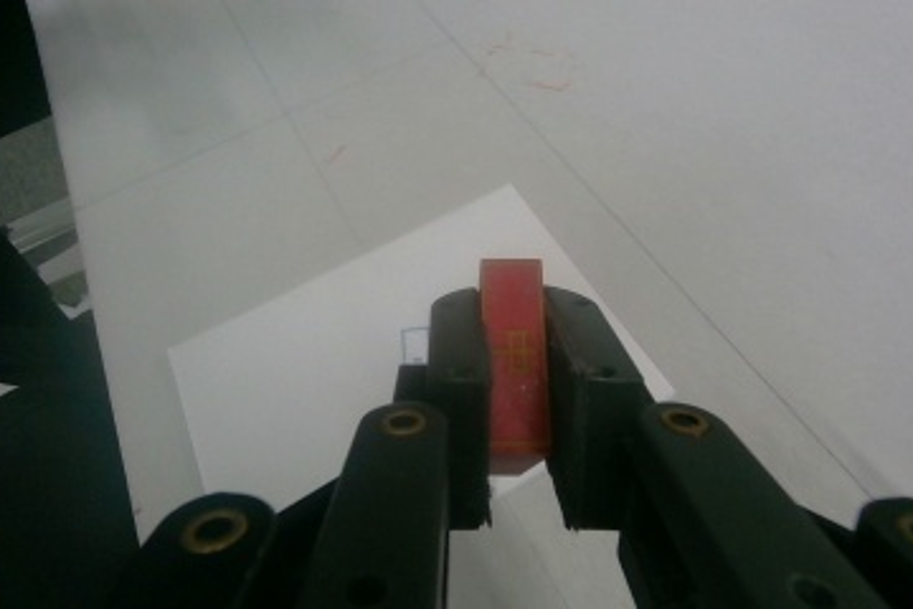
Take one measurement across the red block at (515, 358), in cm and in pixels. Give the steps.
Actual span ~ 3.9 cm
Edge pixels: (509, 260), (523, 471)
Span in pixels = sqrt((523 - 509)**2 + (471 - 260)**2) = 211 px
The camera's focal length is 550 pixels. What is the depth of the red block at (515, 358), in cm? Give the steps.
Depth = focal length * actual span / span in pixels = 550 * 3.9 / 211 = 10.2 cm
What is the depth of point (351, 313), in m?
0.205
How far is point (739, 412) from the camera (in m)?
0.172
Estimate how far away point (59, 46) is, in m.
0.308
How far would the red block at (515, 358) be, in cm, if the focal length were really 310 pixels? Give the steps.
Depth = focal length * actual span / span in pixels = 310 * 3.9 / 211 = 5.7 cm
